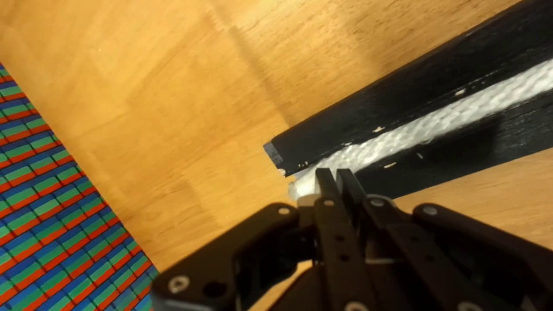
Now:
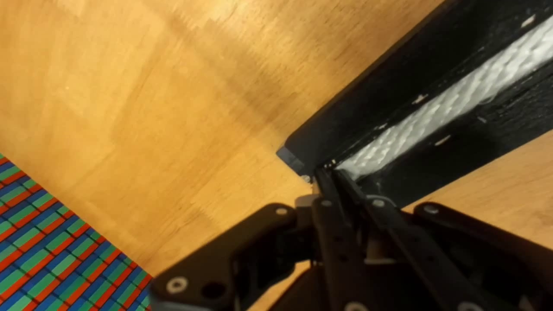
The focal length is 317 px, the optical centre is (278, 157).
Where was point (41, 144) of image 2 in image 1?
[61, 92]
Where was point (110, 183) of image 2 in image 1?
[114, 141]
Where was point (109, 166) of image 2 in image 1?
[118, 125]
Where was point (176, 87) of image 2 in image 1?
[193, 72]
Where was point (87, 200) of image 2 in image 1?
[90, 150]
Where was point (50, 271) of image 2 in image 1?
[33, 209]
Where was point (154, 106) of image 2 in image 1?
[171, 84]
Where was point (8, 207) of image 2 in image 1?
[8, 142]
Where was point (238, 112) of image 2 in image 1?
[240, 106]
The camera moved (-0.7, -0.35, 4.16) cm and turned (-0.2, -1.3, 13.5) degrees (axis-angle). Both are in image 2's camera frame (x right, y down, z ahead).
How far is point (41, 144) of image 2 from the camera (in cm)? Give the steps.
Same point in image 1: (61, 92)
Lens distortion: small
Corrected for the turn = (61, 92) rotated by (0.2, 1.3, -13.5) degrees = (62, 143)
Parallax in x = 62 - 41 = 21 px
Pixels from centre = 62 - 278 = -216 px
Depth = (focal length * move right - pixels from centre * move ahead) / parallax = (317 * (-0.7) - (-216) * 4.16) / 21 = (-221.9 - (-898.56)) / 21 = 676.66 / 21 = 32.2 cm
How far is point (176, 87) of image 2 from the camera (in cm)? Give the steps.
Same point in image 1: (193, 72)
Lens distortion: small
Corrected for the turn = (193, 72) rotated by (0.2, 1.3, -13.5) degrees = (183, 93)
Parallax in x = 183 - 176 = 7 px, too small to triangulate
Estimated depth: about 23.8 cm
